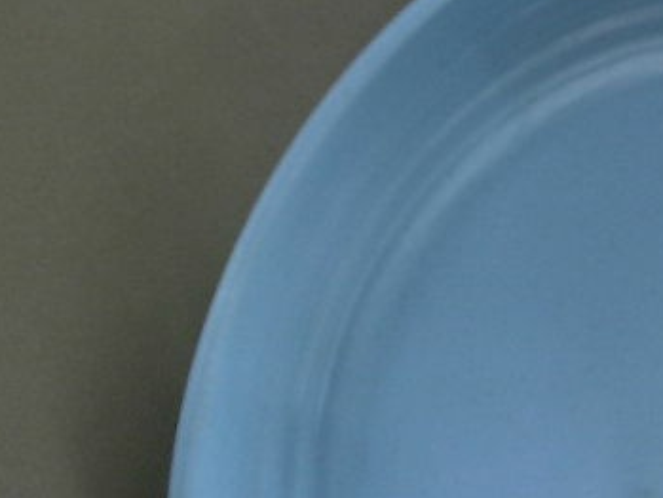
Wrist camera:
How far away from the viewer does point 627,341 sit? 14.3 cm
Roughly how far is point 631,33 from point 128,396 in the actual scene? 9.8 cm
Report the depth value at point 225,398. 12.2 cm
